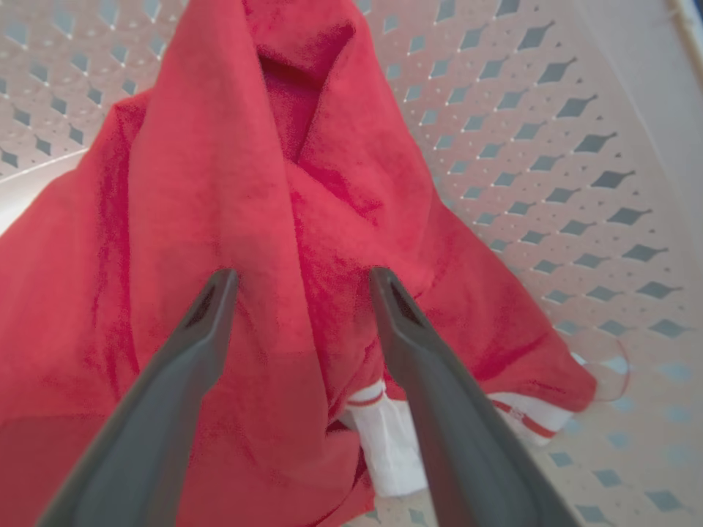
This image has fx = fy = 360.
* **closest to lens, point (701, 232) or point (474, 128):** point (701, 232)
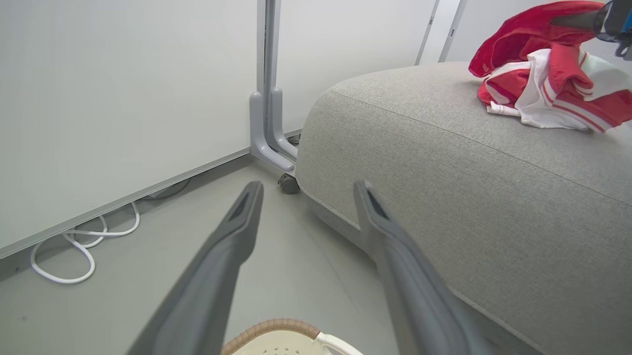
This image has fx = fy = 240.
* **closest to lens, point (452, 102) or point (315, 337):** point (315, 337)
